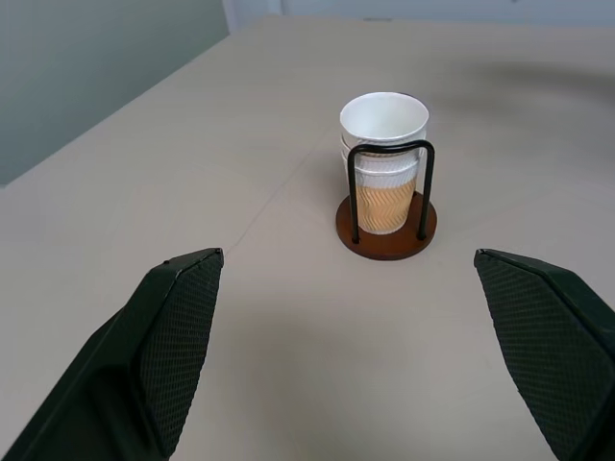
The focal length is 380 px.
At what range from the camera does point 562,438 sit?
6.8 cm

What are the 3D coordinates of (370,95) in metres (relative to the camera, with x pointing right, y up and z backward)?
(0.054, 0.117, -0.324)

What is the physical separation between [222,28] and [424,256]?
86.4 cm

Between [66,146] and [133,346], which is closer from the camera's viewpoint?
[133,346]

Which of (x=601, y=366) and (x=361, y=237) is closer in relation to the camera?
(x=601, y=366)

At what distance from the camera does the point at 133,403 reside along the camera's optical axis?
0.060m

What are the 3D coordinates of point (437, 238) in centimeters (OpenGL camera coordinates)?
(12.4, -0.7, -36.3)

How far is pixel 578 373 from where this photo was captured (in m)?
0.064

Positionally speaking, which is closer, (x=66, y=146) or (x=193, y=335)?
(x=193, y=335)

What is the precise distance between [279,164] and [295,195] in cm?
6.4

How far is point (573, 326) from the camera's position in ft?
0.215

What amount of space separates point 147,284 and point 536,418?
8.2 cm

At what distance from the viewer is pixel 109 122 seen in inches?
24.27

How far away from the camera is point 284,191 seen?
0.433 metres

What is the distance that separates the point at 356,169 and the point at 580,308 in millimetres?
249

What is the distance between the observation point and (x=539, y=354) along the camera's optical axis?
0.075 metres

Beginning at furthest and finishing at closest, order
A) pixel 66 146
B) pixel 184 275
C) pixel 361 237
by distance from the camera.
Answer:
pixel 66 146
pixel 361 237
pixel 184 275

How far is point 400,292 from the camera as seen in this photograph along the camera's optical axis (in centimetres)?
32.7

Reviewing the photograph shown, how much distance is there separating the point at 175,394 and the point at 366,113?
0.969 feet

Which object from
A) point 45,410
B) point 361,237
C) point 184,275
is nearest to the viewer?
point 45,410

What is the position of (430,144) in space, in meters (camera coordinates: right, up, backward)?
(0.095, 0.068, -0.294)

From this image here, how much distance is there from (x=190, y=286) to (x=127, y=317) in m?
0.016

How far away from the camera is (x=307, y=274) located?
0.351 m
